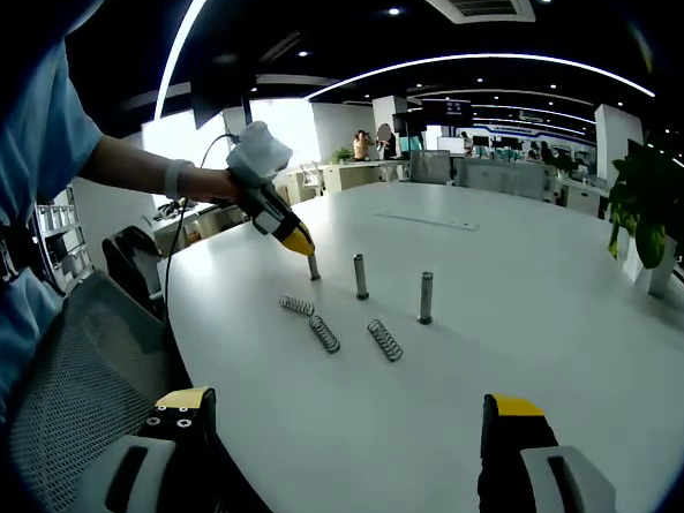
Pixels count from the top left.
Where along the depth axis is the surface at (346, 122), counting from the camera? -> about 197.8 in
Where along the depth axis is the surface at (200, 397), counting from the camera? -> about 3.4 in
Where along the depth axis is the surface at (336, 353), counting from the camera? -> about 9.2 in
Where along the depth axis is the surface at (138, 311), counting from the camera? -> about 10.6 in
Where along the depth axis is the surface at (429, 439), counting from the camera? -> about 5.3 in
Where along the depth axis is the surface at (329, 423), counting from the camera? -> about 6.3 in
